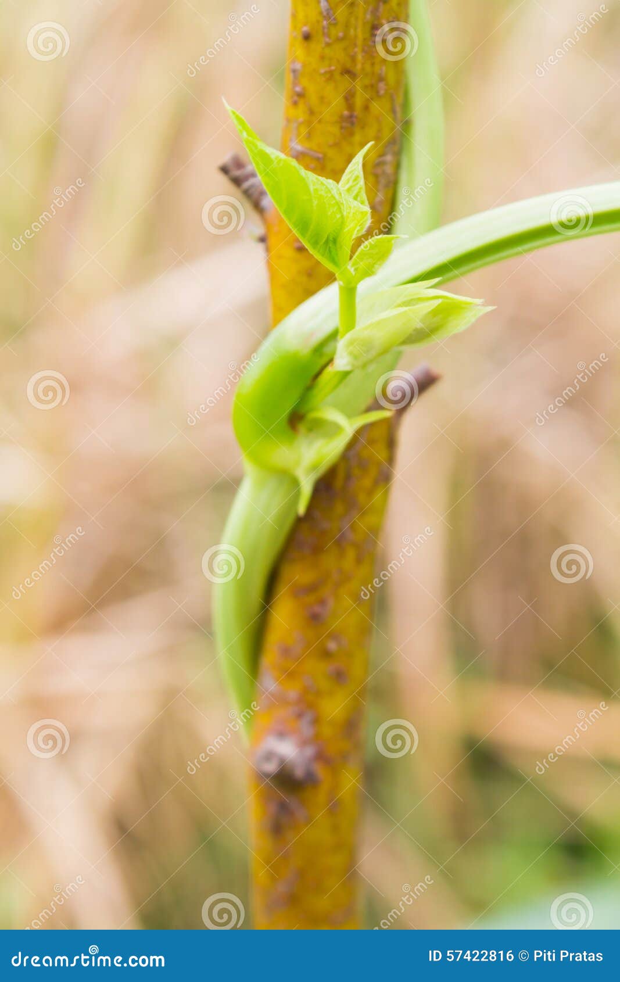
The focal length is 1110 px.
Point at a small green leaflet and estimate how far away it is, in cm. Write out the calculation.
Position in the image: (311, 199)
Edge pixels: (227, 106), (352, 240)
Size in pixels = √((352 - 227)² + (240 - 106)²) = 183 px
True size ≈ 1.6 cm
Distance = focal length × true size / size in pixels = 1110 × 1.6 / 183 = 9.7 cm
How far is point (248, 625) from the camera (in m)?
0.13
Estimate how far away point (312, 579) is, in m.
0.13
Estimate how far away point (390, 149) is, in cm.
12.1
